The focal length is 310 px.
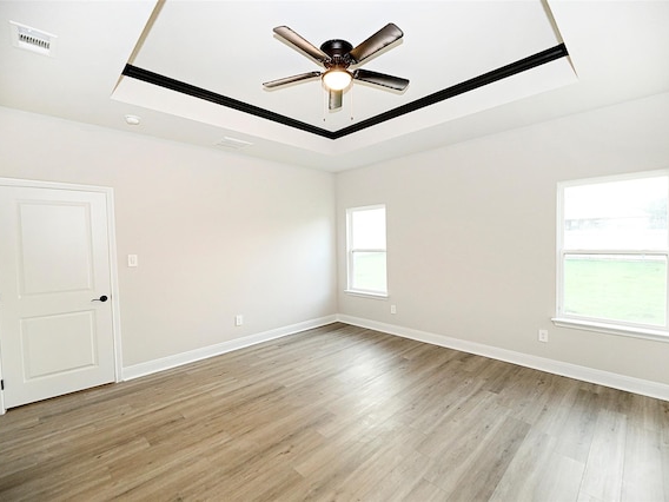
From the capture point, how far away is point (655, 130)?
8.86 feet

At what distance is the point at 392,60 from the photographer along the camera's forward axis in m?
2.67

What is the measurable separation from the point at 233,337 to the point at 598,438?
13.1ft

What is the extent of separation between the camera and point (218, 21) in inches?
86.4

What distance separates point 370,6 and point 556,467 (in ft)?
10.7

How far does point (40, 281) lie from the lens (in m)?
3.08

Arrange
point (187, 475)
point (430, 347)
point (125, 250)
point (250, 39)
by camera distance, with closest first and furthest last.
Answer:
point (187, 475) → point (250, 39) → point (125, 250) → point (430, 347)

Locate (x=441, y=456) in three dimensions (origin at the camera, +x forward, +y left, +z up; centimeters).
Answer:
(212, -74, -141)

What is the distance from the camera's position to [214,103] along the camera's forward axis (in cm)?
331

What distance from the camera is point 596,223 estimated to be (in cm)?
308

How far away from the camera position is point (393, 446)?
2.24 m

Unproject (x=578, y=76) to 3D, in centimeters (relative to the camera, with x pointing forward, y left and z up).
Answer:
(241, -195, 139)

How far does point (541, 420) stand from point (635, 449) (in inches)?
22.1

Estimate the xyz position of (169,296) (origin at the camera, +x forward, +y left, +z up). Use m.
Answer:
(3.82, 1.99, -0.55)

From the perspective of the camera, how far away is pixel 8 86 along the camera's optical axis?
8.32ft

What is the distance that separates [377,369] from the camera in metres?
3.57

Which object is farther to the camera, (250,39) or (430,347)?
(430,347)

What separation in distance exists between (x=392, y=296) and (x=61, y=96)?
4.41 m

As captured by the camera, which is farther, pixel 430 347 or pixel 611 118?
pixel 430 347

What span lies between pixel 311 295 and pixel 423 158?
2.82 metres

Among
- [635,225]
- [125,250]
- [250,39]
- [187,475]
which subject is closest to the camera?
[187,475]

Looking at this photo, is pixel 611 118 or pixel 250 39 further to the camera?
pixel 611 118

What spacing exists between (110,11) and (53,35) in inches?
20.3
